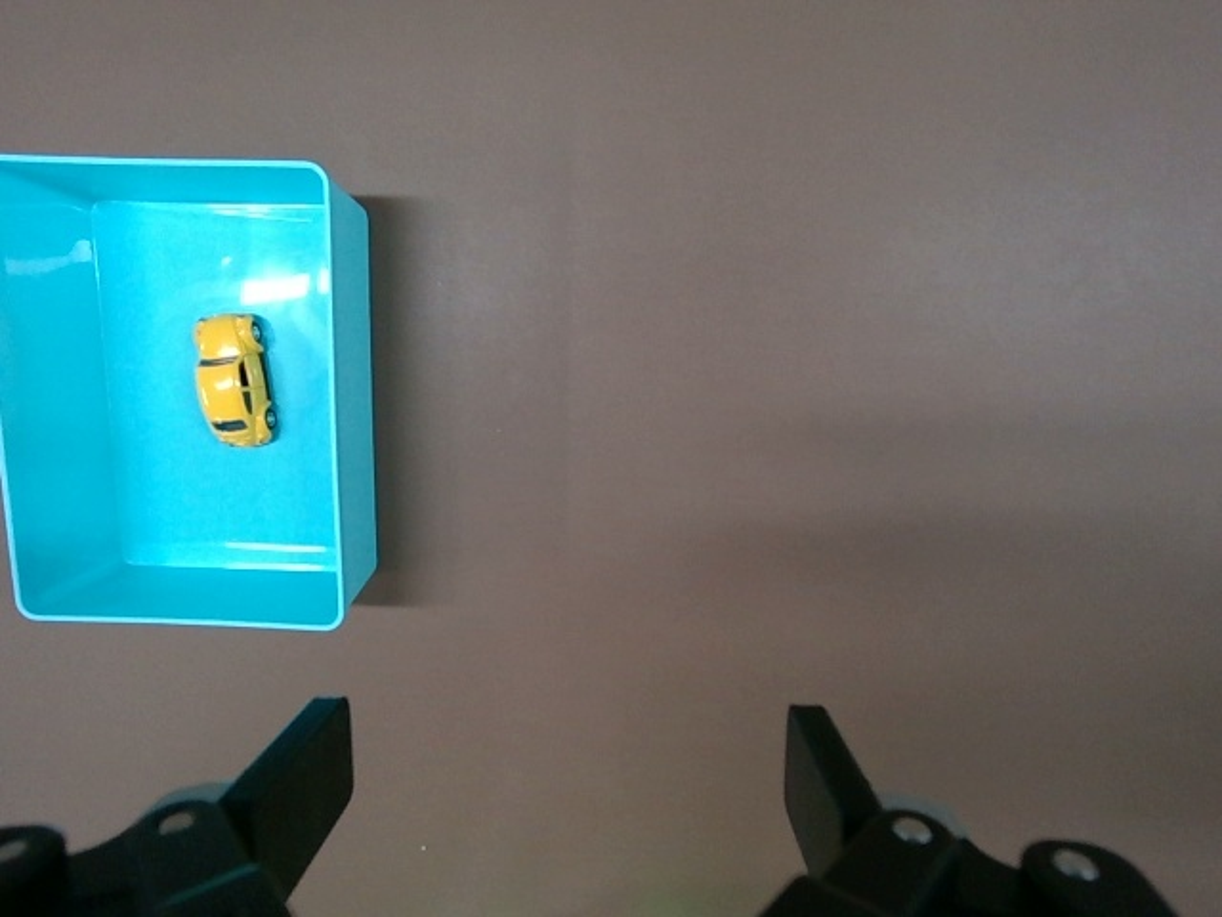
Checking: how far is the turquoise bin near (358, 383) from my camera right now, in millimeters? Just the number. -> 567
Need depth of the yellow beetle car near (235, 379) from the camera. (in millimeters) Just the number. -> 565
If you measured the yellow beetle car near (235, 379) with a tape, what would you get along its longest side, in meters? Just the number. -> 0.10
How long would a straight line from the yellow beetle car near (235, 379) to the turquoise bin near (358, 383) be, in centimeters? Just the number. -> 9
